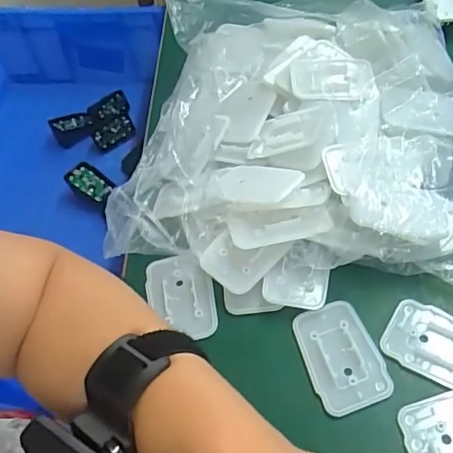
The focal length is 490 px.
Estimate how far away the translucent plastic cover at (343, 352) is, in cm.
30.8
